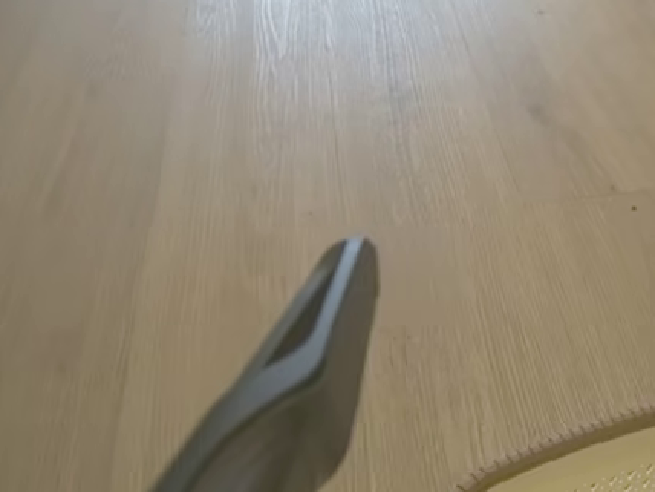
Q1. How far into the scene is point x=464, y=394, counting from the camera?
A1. 0.625 m

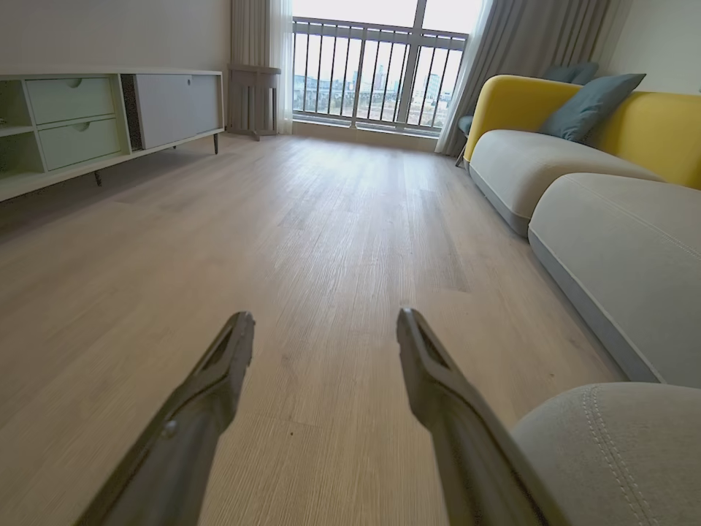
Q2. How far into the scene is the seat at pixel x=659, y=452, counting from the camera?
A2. 0.270 m

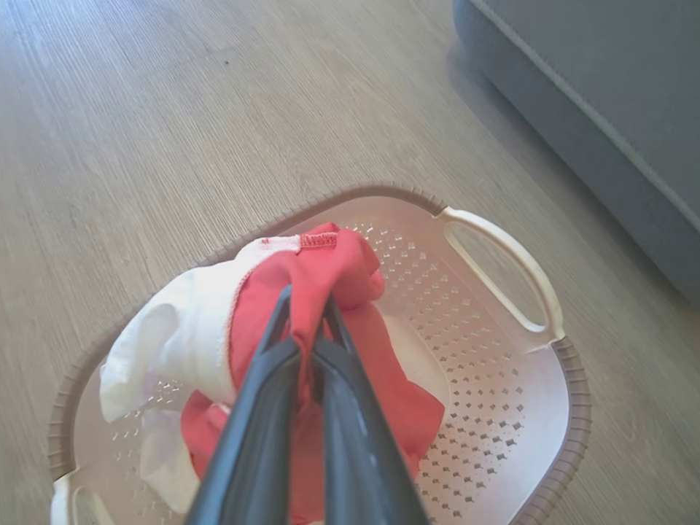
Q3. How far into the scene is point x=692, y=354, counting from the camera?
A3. 0.445 m

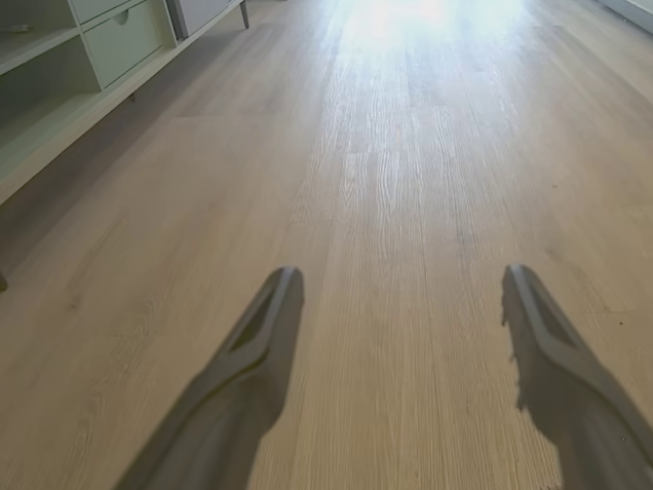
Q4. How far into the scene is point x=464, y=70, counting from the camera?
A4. 1.720 m

